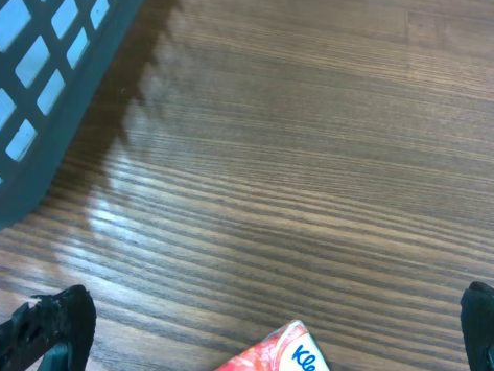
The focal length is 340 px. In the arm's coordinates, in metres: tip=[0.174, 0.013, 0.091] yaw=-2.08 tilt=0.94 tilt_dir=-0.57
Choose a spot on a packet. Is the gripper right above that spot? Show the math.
Packet: pixel (286, 351)
Spot straight below the gripper: (269, 329)
Error right in the image ≈ 0.008 m
Error up in the image ≈ -0.009 m
Image right, in the arm's axes = (cos(yaw), sin(yaw)) = (cos(-2.08), sin(-2.08)) = (-0.487, -0.873)
Image up, in the arm's axes = (-sin(yaw), cos(yaw)) = (0.873, -0.487)
Move = error right · image right + error up · image up = 0.008 · (-0.487, -0.873) + (-0.009) · (0.873, -0.487) = (-0.012, -0.003) m
New position = tip + move = (0.174, 0.013) + (-0.012, -0.003) = (0.162, 0.010) m
Distance to move = √((-0.012)² + (-0.003)²) = 0.012 m
Lined up (within 0.02 m)? 0.012 < 0.02, so yes
